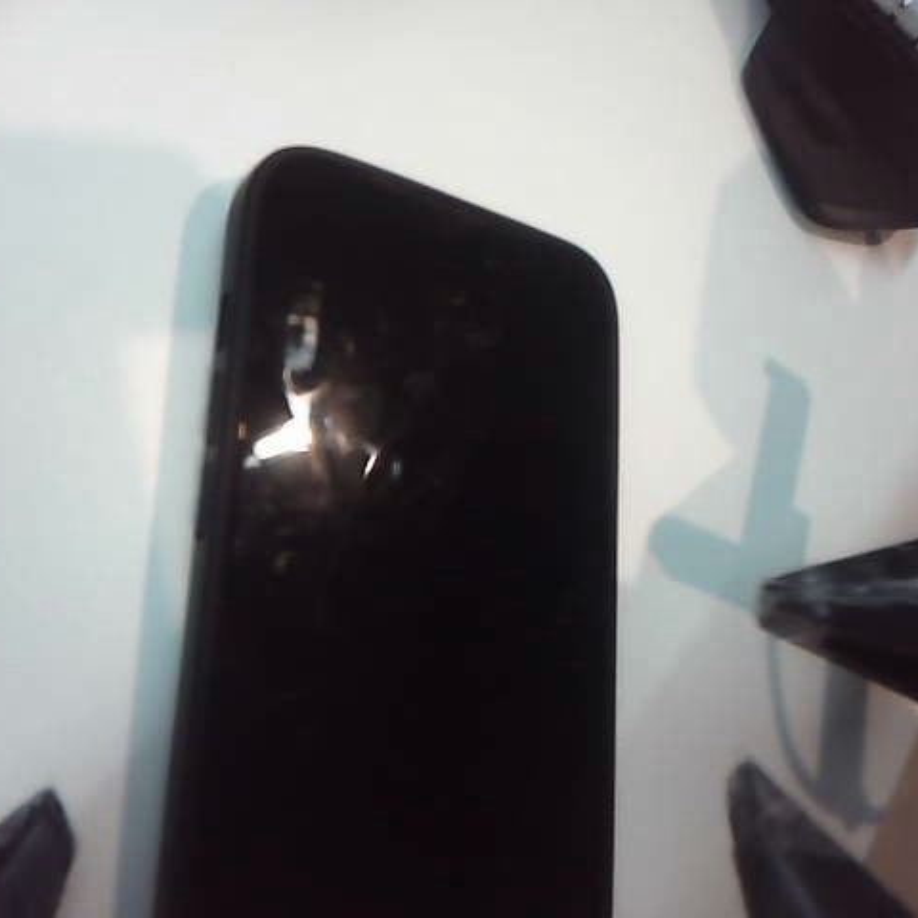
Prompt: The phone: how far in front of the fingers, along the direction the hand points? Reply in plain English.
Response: The phone: 5.2 centimeters.

